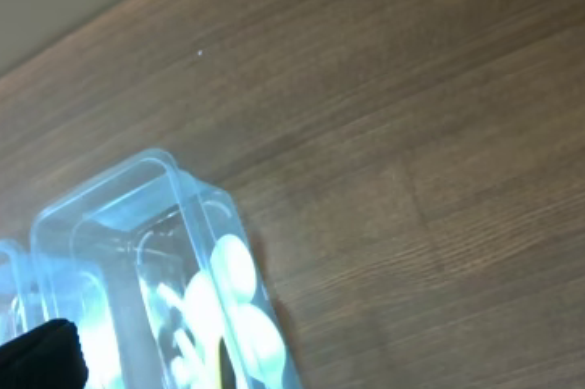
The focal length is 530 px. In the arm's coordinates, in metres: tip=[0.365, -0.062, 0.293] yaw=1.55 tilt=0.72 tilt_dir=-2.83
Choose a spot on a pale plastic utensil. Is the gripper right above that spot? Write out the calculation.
Pale plastic utensil: pixel (264, 351)
Going straight down, the gripper lands at: (454, 302)
Gap right in the picture ≈ -0.146 m
Gap up in the picture ≈ -0.038 m
Picture right, in the arm's axes = (cos(yaw), sin(yaw)) = (cos(1.55), sin(1.55)) = (0.021, 1.000)
Picture up, in the arm's axes = (-sin(yaw), cos(yaw)) = (-1.000, 0.021)
Move = gap right * picture right + gap up * picture up = -0.146 * (0.021, 1.000) + (-0.038) * (-1.000, 0.021) = (0.035, -0.147) m
New position = tip + move = (0.365, -0.062) + (0.035, -0.147) = (0.400, -0.209) m
Distance to move = sqrt(0.035^2 + (-0.147)^2) = 0.151 m
Lined up (within 0.02 m)? 0.151 >= 0.02, so no
